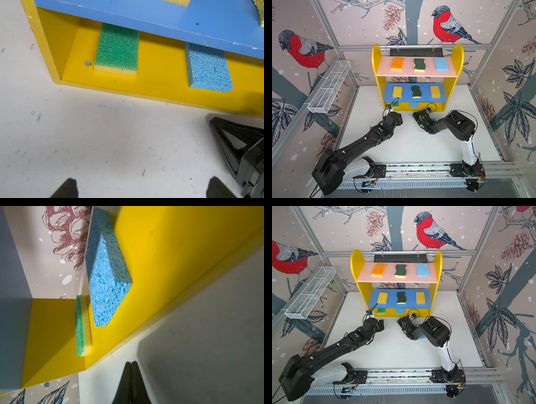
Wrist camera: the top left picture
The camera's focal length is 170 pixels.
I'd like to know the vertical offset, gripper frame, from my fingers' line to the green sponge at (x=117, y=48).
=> Approximately 1.5 centimeters up.
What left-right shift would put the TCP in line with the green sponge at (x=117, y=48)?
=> 3.4 centimeters to the left, approximately.
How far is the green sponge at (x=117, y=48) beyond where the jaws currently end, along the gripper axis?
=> That'd be 21.2 centimeters.
